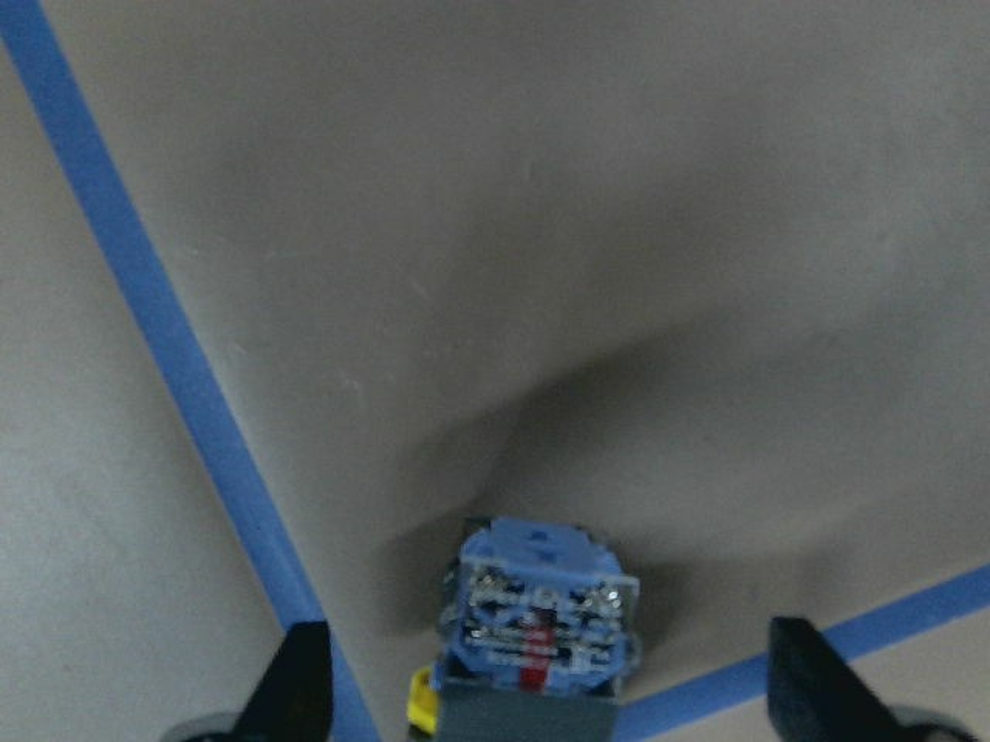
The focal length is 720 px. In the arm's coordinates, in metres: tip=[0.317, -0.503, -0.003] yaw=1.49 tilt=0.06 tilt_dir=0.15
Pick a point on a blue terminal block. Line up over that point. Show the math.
Blue terminal block: at (542, 648)
Where the gripper would land: (554, 630)
Gap right in the image: about -0.004 m
Gap up in the image: about 0.013 m (measured in the arm's xy plane; from this camera angle, the point appears below the landing spot)
Image right, in the arm's axes = (cos(yaw), sin(yaw)) = (cos(1.49), sin(1.49)) = (0.081, 0.997)
Image up, in the arm's axes = (-sin(yaw), cos(yaw)) = (-0.997, 0.081)
Move = gap right * image right + gap up * image up = -0.004 * (0.081, 0.997) + 0.013 * (-0.997, 0.081) = (-0.013, -0.003) m
Target = tip + move = (0.317, -0.503) + (-0.013, -0.003) = (0.304, -0.506) m
Length of the move = sqrt((-0.013)^2 + (-0.003)^2) = 0.013 m
Lined up to begin with (within 0.02 m)? 0.013 < 0.02, so yes
